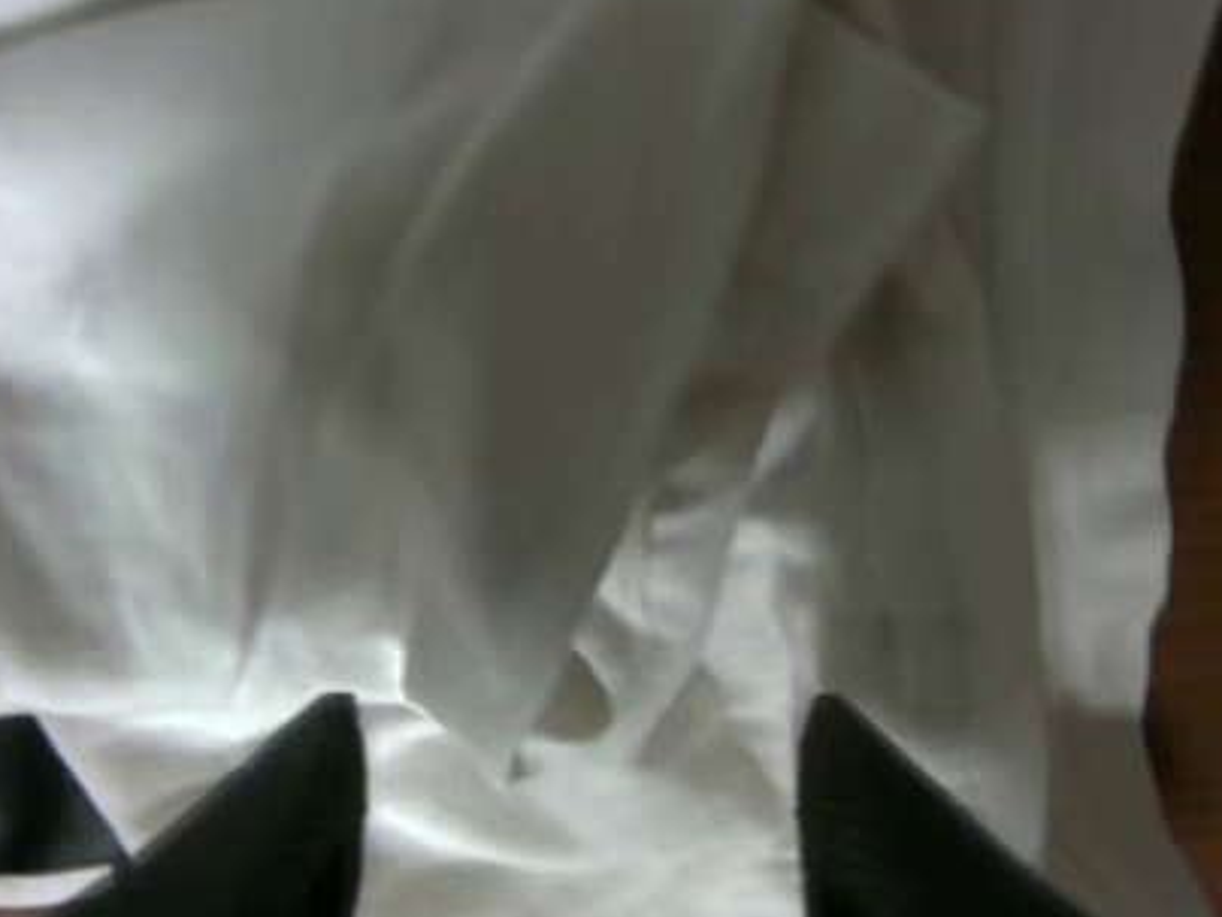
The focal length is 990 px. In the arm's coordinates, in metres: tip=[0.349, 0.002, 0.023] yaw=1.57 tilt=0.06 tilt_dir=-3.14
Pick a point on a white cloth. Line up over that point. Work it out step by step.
White cloth: at (367, 328)
Where the gripper would land: (582, 690)
Error right in the picture ~ -0.021 m
Error up in the picture ~ 0.040 m
Picture right, in the arm's axes = (cos(yaw), sin(yaw)) = (cos(1.57), sin(1.57)) = (0.001, 1.000)
Picture up, in the arm's axes = (-sin(yaw), cos(yaw)) = (-1.000, 0.001)
Move = error right * picture right + error up * picture up = -0.021 * (0.001, 1.000) + 0.040 * (-1.000, 0.001) = (-0.040, -0.021) m
Goal = tip + move = (0.349, 0.002) + (-0.040, -0.021) = (0.309, -0.019) m
Length of the move = sqrt((-0.040)**2 + (-0.021)**2) = 0.045 m
Lined up before the move (within 0.02 m)? 0.045 >= 0.02, so no
